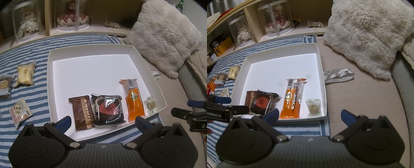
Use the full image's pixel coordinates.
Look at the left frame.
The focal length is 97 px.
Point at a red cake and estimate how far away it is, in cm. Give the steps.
Position in the image: (108, 110)
Edges: (108, 95), (110, 125)
Span in the image = sqrt((110 - 108)^2 + (125 - 95)^2) = 30 px
True span: about 7.7 cm
Depth = focal length * true span / span in the image = 97 * 7.7 / 30 = 24.9 cm
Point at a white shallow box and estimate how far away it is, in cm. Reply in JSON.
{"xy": [52, 72], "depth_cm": 26.1}
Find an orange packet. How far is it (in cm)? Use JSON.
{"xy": [134, 99], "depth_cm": 26.5}
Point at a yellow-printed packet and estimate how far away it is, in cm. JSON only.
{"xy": [26, 75], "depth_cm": 22.1}
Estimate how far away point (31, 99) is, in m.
0.22
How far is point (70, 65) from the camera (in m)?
0.30
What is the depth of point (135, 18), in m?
0.61
